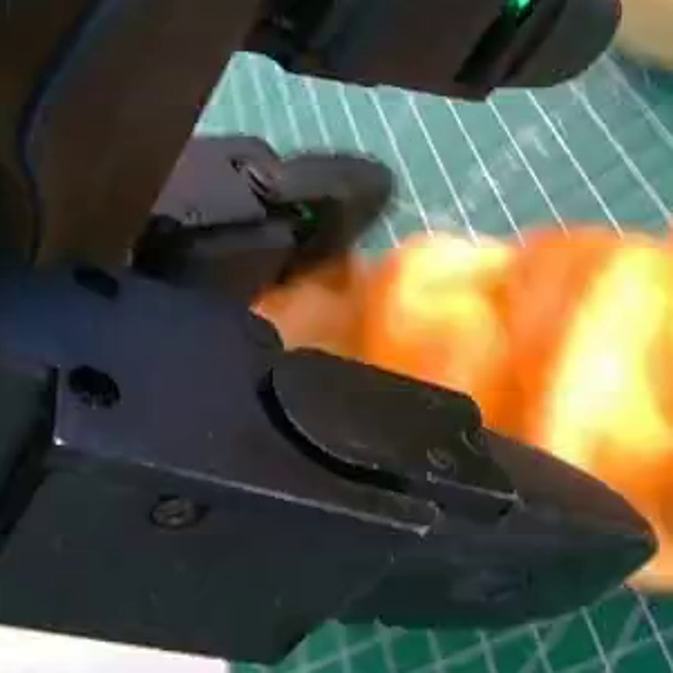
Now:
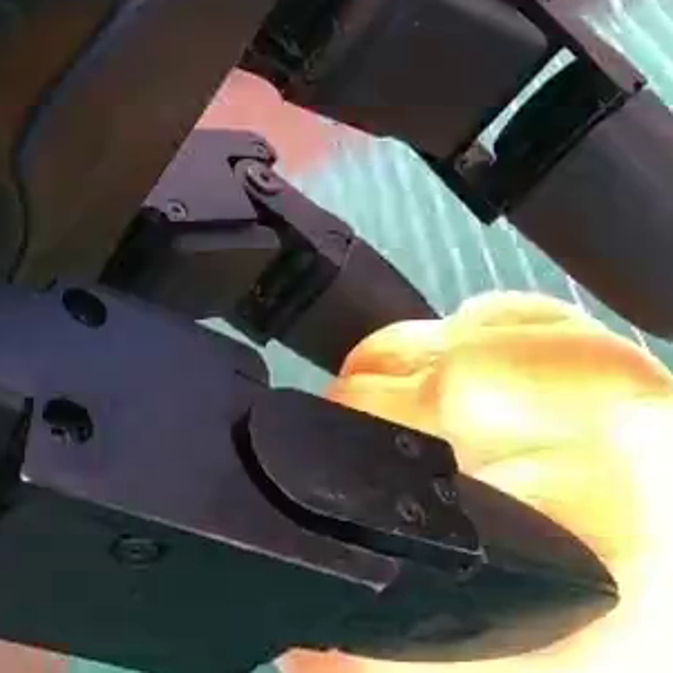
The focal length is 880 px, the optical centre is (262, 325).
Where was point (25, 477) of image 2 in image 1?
on the gripper
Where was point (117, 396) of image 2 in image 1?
on the gripper
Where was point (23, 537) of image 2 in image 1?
on the gripper
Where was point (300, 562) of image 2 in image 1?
on the gripper
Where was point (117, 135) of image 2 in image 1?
on the gripper
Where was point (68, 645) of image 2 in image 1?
on the gripper
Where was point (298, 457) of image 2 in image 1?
on the gripper
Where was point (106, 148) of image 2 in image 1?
on the gripper
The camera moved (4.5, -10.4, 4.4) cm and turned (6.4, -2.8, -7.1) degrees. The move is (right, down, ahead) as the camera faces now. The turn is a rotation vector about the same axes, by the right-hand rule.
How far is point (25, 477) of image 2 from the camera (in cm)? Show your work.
Match in image 1: it moves with the camera, so can't triangulate
Depth: about 6.0 cm
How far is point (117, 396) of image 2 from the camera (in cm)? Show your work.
Match in image 1: it moves with the camera, so can't triangulate
Depth: about 6.9 cm
